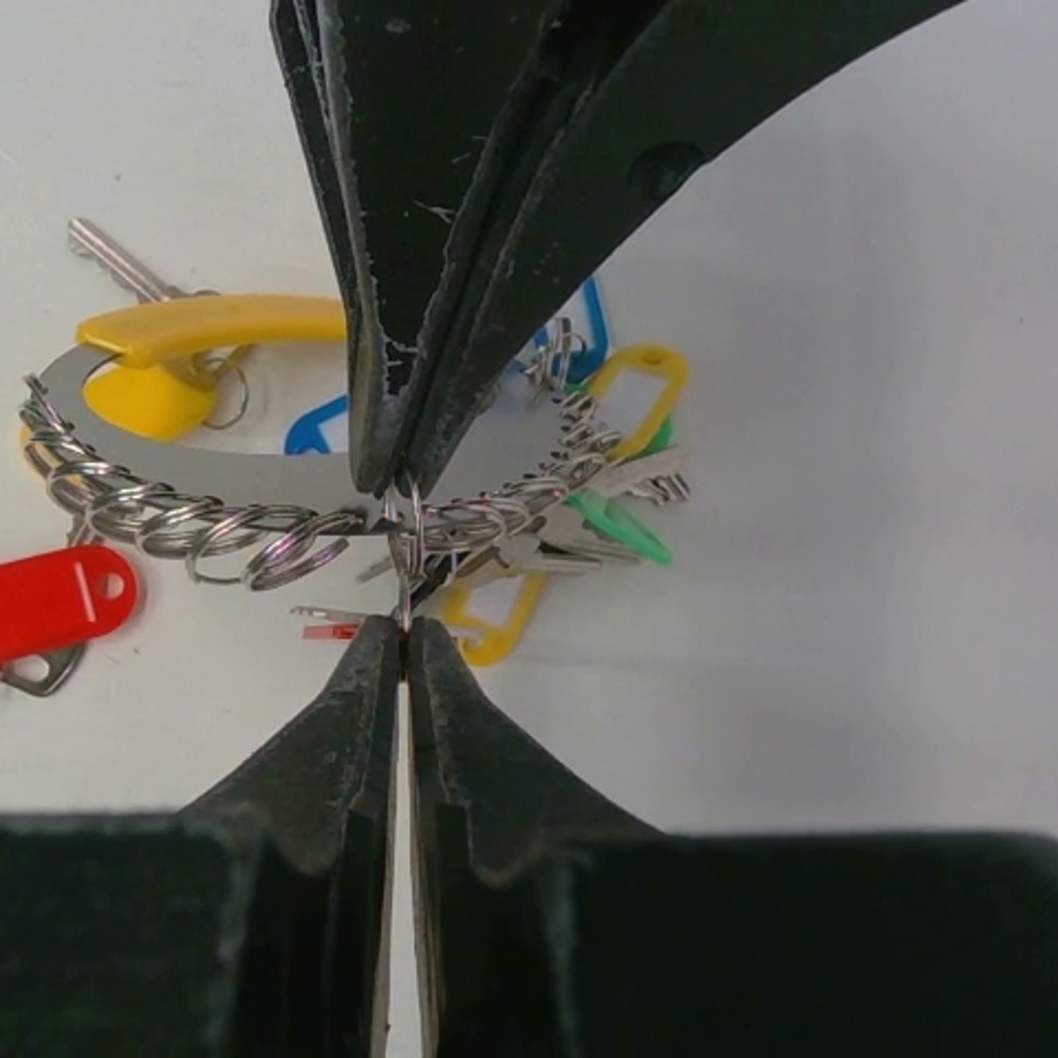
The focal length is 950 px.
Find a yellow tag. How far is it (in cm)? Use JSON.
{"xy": [635, 386], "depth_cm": 27.2}
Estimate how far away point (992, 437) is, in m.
0.306
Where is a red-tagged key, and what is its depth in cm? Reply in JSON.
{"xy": [38, 605], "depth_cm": 21.8}
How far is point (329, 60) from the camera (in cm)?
8.4
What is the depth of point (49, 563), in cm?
22.0
